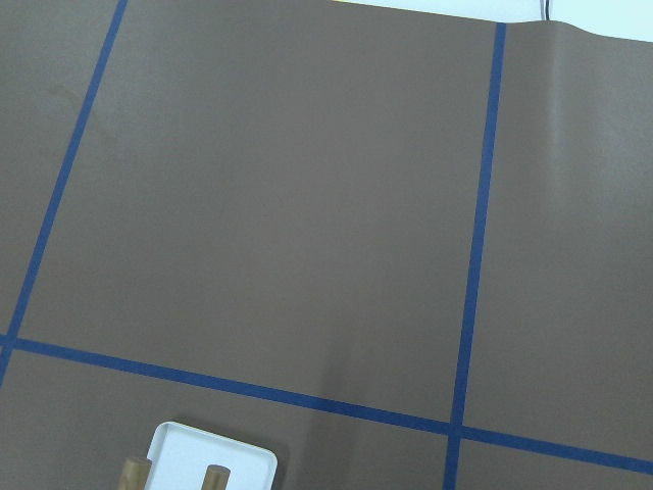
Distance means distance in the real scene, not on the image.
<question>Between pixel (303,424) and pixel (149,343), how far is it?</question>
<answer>About 153 mm.</answer>
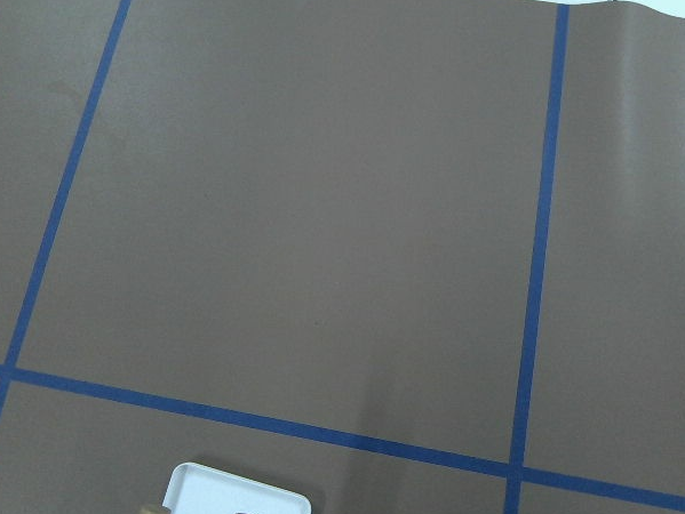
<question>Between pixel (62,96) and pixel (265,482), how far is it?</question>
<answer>About 379 mm.</answer>
